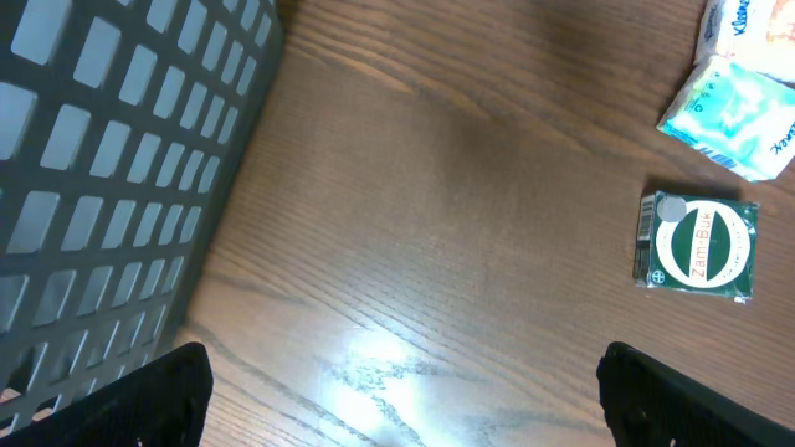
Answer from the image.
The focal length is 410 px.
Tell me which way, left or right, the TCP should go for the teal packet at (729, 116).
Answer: Right
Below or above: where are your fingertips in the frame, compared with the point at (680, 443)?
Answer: Above
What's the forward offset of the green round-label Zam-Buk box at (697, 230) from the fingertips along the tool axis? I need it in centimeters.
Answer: Around 16 centimeters
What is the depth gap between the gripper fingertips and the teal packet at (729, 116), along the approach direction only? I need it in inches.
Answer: Around 7 inches
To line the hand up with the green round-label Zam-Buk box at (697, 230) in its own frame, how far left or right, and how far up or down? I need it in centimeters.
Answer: 19 centimeters right; 4 centimeters down
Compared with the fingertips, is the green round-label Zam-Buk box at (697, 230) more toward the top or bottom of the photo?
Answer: Top
